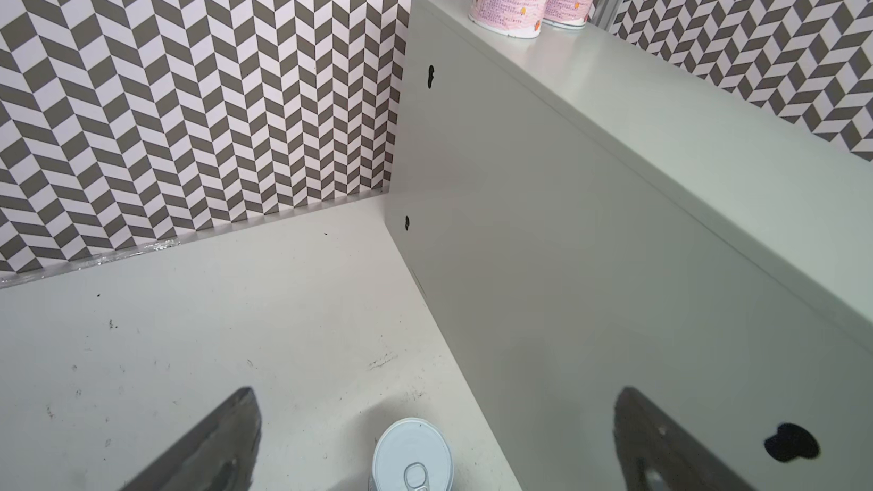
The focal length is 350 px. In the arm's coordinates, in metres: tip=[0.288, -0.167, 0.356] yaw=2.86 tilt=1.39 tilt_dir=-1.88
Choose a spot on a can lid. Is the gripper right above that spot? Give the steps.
Can lid: at (410, 445)
Going straight down, the gripper lands: below the picture
Gap right in the picture ≈ 0.028 m
Gap up in the picture ≈ 0.093 m
Picture right, in the arm's axes = (cos(yaw), sin(yaw)) = (cos(2.86), sin(2.86)) = (-0.961, 0.278)
Picture up, in the arm's axes = (-sin(yaw), cos(yaw)) = (-0.278, -0.961)
Move = gap right * picture right + gap up * picture up = 0.028 * (-0.961, 0.278) + 0.093 * (-0.278, -0.961) = (-0.053, -0.082) m
New position = tip + move = (0.288, -0.167) + (-0.053, -0.082) = (0.235, -0.249) m
Length of the move = sqrt((-0.053)^2 + (-0.082)^2) = 0.098 m
Lined up (within 0.02 m)? 0.098 >= 0.02, so no
